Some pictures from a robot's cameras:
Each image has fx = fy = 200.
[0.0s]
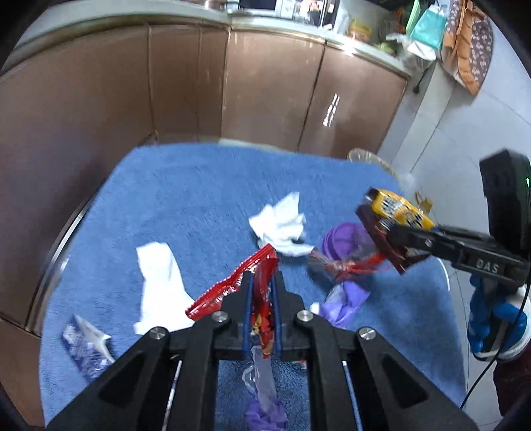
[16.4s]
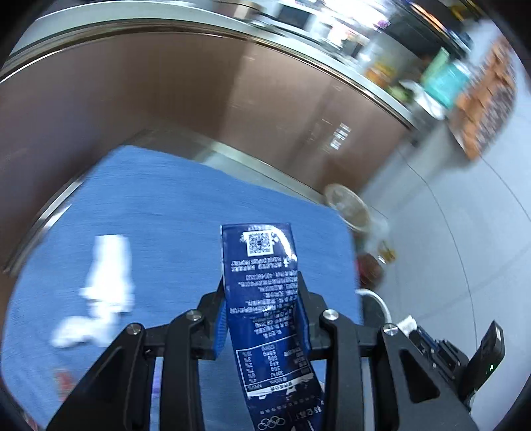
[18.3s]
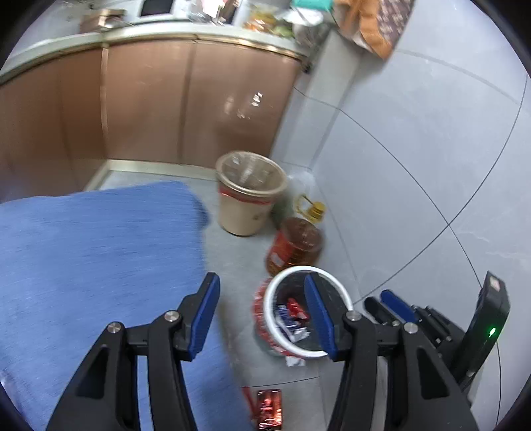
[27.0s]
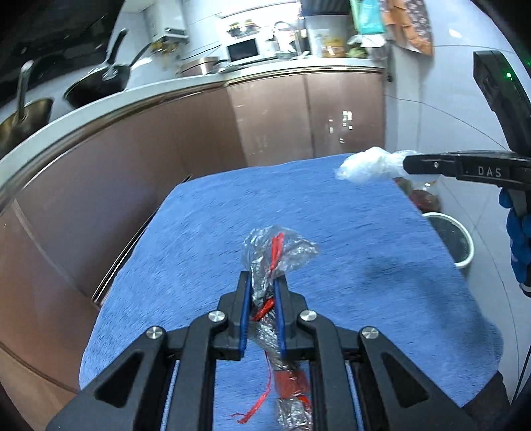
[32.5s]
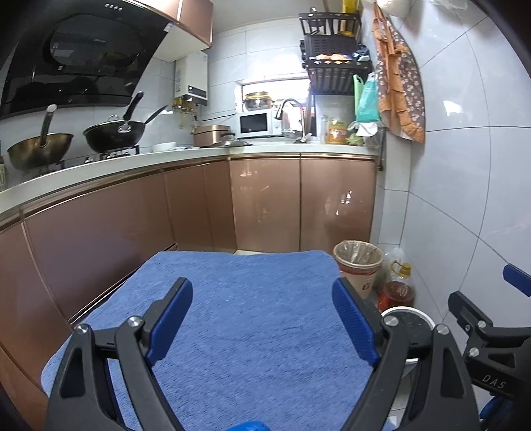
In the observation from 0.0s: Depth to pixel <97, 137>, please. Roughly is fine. about 26 centimetres
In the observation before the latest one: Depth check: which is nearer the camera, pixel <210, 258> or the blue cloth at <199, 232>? pixel <210, 258>
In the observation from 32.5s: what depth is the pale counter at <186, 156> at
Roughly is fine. about 80 centimetres
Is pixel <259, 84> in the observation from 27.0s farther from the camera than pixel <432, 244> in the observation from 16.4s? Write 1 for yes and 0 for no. 1
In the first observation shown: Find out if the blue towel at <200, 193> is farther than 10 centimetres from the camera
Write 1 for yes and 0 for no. 1
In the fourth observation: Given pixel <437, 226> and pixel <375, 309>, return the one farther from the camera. pixel <437, 226>
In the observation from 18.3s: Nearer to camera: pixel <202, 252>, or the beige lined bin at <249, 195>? pixel <202, 252>
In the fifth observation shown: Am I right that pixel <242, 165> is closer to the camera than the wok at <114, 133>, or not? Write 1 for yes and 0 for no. 0
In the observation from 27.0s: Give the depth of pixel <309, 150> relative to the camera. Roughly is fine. about 114 centimetres
